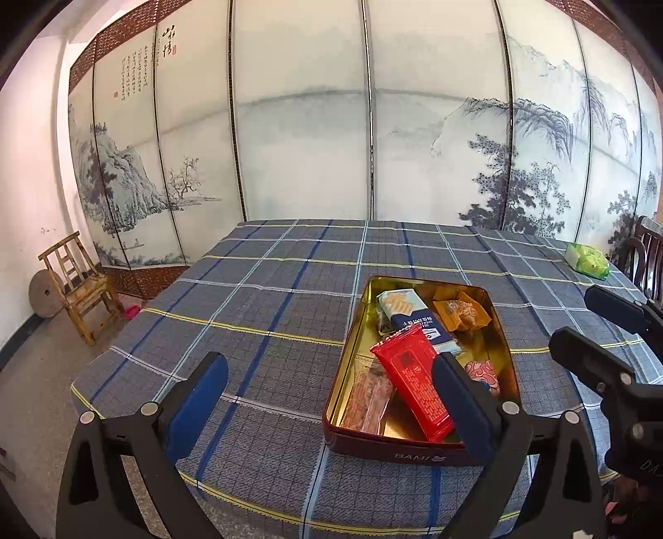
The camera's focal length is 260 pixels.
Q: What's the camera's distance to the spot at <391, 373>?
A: 8.6 in from the camera.
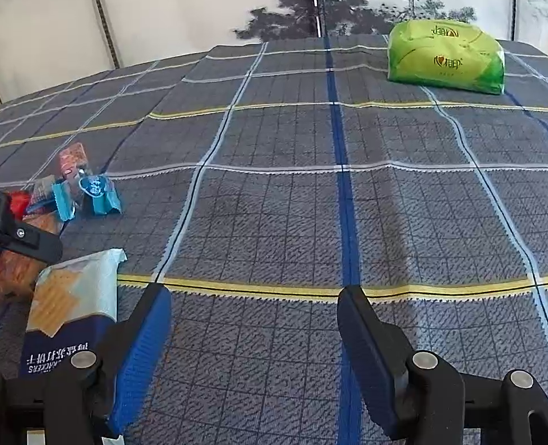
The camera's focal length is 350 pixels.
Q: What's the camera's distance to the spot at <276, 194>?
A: 9.2 in from the camera.
